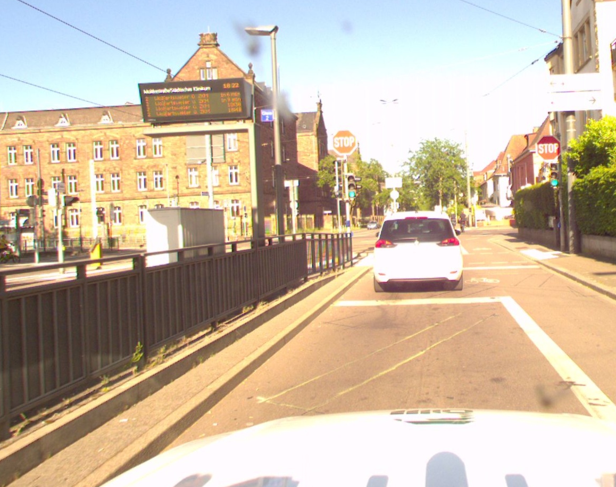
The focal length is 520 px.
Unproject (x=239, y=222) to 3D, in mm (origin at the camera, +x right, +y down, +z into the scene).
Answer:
(-6752, -2347, 58997)

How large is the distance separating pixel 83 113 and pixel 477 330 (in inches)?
2695

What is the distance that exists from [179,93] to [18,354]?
535 centimetres

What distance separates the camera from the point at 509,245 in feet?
69.4

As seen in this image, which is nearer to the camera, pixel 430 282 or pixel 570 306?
pixel 570 306

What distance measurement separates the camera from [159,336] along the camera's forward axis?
17.1ft

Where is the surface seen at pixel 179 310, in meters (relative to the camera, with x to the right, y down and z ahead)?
(-1.19, 0.63, 5.57)

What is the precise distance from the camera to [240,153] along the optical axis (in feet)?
199

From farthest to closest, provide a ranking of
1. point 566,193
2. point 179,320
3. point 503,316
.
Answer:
1. point 566,193
2. point 503,316
3. point 179,320

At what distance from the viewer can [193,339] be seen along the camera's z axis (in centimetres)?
591

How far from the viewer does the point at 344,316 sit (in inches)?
321

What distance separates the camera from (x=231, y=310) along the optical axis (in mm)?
6764

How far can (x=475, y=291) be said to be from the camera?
32.2 ft

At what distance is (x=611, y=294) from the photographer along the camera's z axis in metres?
8.34

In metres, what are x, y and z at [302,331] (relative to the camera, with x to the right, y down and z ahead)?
(0.01, 1.16, 7.24)

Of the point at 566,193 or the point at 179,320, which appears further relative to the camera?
the point at 566,193

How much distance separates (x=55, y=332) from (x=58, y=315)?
115mm

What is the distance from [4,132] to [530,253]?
6718 centimetres

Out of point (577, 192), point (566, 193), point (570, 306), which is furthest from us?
point (566, 193)

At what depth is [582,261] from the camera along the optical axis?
12.8 metres

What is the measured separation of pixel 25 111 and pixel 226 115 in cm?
6914

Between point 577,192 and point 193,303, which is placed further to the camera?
point 577,192

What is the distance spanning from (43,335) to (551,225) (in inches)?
762
